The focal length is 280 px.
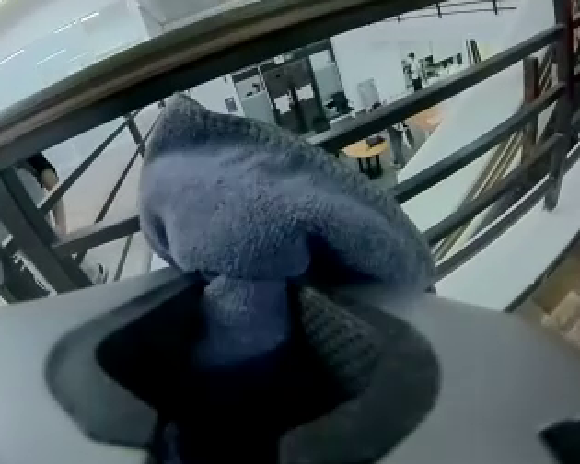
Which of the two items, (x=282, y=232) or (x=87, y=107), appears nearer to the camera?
(x=282, y=232)

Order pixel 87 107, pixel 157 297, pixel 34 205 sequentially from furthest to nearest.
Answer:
pixel 34 205 → pixel 87 107 → pixel 157 297

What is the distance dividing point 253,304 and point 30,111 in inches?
16.51

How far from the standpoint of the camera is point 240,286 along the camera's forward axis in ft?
0.33

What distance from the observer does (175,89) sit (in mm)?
330

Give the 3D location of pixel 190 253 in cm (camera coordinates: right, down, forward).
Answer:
(-3.6, 0.9, 10.1)

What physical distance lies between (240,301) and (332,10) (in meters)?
0.41

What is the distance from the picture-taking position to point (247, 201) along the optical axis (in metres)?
0.10

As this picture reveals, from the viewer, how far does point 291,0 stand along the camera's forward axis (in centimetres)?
29.9

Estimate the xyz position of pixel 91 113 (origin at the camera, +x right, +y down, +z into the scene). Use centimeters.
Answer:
(-27.8, -14.9, 30.3)

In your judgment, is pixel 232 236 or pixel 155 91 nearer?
pixel 232 236

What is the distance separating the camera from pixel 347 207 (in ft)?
0.32

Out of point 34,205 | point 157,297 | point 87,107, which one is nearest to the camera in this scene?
point 157,297

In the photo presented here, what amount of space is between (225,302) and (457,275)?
97.2cm

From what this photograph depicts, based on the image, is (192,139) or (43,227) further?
(43,227)

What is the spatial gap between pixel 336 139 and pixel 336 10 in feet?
0.72

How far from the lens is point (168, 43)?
281 mm

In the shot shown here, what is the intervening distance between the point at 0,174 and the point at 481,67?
3.118 feet

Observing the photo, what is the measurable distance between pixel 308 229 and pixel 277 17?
1.173 feet

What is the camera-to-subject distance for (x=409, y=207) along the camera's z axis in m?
2.78

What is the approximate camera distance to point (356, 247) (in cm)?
9.9

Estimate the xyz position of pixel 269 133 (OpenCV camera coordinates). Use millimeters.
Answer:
(-7, -36, 100)

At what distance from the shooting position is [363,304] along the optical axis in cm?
9.5
